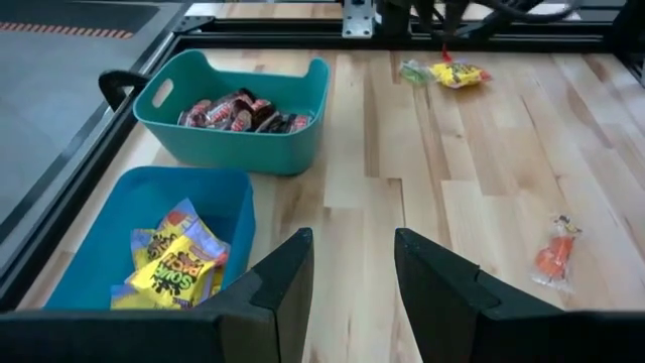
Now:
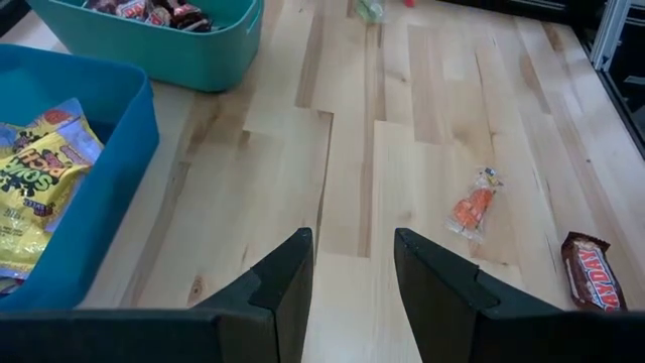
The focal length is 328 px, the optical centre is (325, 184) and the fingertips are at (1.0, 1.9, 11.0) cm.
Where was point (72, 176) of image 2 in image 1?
[205, 274]
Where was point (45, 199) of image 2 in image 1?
[188, 295]
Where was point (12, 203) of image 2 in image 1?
[164, 301]
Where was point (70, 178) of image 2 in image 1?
[203, 276]
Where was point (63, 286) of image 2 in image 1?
out of view
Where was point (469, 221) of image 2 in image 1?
[554, 271]
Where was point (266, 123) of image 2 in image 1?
[343, 197]
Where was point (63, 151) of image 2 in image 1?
[192, 251]
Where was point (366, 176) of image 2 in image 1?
[444, 237]
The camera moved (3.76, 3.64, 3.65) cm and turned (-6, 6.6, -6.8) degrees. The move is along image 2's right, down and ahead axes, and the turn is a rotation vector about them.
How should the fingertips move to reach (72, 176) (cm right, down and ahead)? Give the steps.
Match in image 1: (205, 274)
Lens distortion: small
Without the rotation = (205, 274) rotated by (6, -6.6, 6.8) degrees = (155, 224)
Parallax in x = 155 - 72 = 83 px
Pixels from centre = 155 - 325 = -170 px
Depth = (focal length * move right - pixels from centre * move ahead) / parallax = (328 * 3.76 - (-170) * 3.65) / 83 = (1233.28 - (-620.5)) / 83 = 1853.78 / 83 = 22.3 cm
Right of the camera ~ -17.5 cm
Down from the camera ~ -0.5 cm
Offset = (right, down, depth) - fingertips = (-17.5, -0.5, 22.3) - (1.0, 1.9, 11.0) = (-18.5, -2.4, 11.3) cm
Is that point where the fingertips would close? no
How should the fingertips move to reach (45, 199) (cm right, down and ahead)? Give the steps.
Match in image 1: (188, 295)
Lens distortion: small
Without the rotation = (188, 295) rotated by (6, -6.6, 6.8) degrees = (135, 244)
Parallax in x = 135 - 45 = 90 px
Pixels from centre = 135 - 325 = -190 px
Depth = (focal length * move right - pixels from centre * move ahead) / parallax = (328 * 3.76 - (-190) * 3.65) / 90 = (1233.28 - (-693.5)) / 90 = 1926.78 / 90 = 21.4 cm
Right of the camera ~ -18.5 cm
Down from the camera ~ 1.0 cm
Offset = (right, down, depth) - fingertips = (-18.5, 1.0, 21.4) - (1.0, 1.9, 11.0) = (-19.5, -0.9, 10.4) cm
Is that point where the fingertips would close? no
